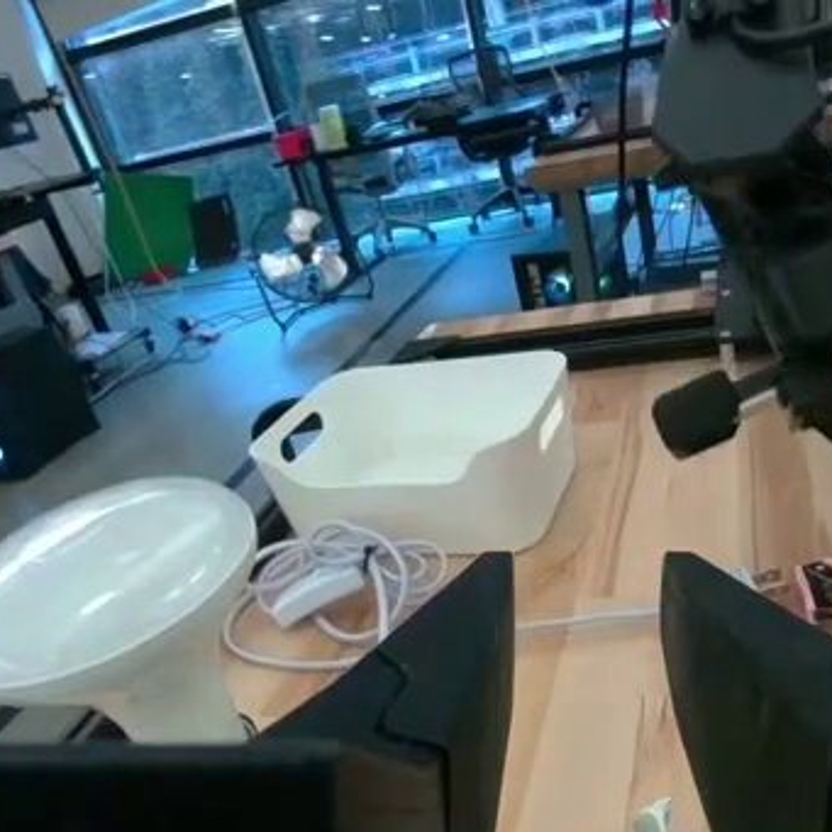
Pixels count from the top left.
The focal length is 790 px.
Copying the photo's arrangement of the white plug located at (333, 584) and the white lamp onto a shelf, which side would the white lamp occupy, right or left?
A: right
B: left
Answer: B: left
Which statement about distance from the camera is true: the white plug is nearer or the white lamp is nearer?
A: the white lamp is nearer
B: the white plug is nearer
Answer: A: the white lamp is nearer
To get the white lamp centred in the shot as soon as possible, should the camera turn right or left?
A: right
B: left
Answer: B: left
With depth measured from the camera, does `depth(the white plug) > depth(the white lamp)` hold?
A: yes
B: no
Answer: A: yes
